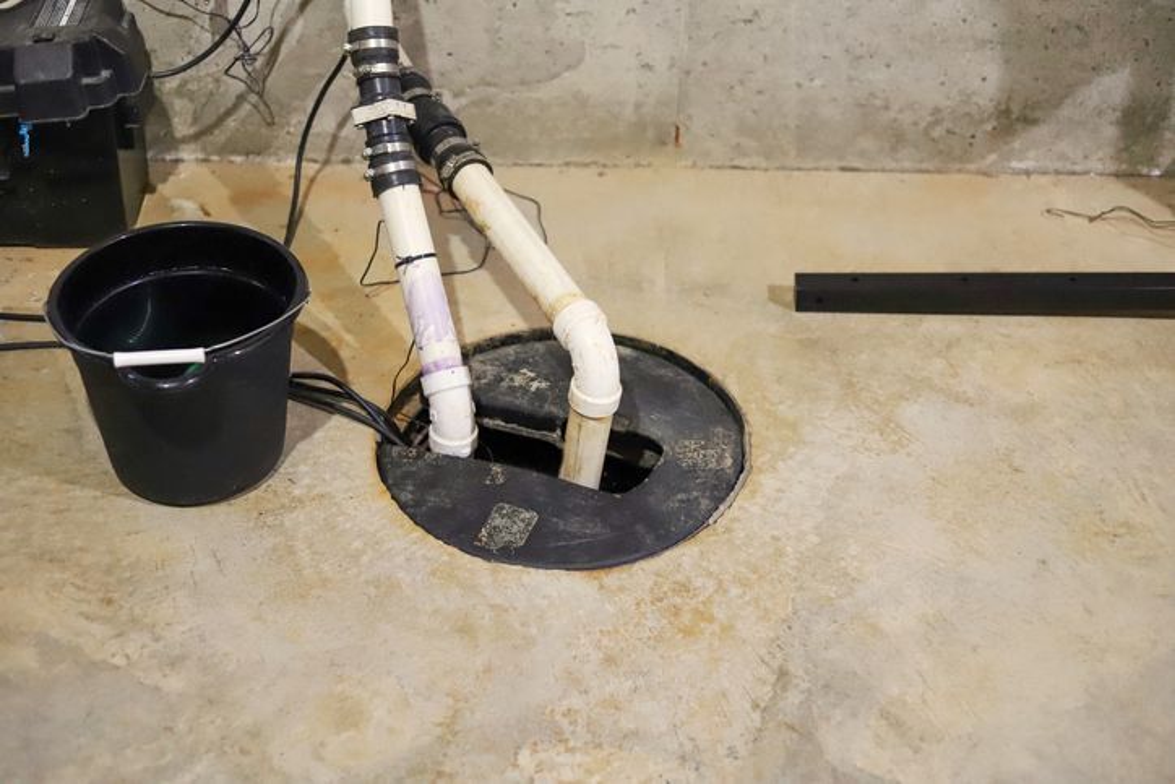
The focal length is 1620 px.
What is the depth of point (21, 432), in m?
2.02
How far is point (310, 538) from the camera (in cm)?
191.2
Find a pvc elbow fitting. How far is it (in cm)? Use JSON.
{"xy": [589, 359], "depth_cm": 194.7}
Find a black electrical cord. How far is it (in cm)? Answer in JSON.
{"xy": [304, 151], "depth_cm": 255.6}
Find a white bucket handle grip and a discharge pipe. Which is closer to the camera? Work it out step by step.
White bucket handle grip: pixel (159, 357), depth ≈ 173.9 cm
Discharge pipe: pixel (533, 273), depth ≈ 202.9 cm
Depths: 173.9 < 202.9
Closer: white bucket handle grip
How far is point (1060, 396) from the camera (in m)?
2.15
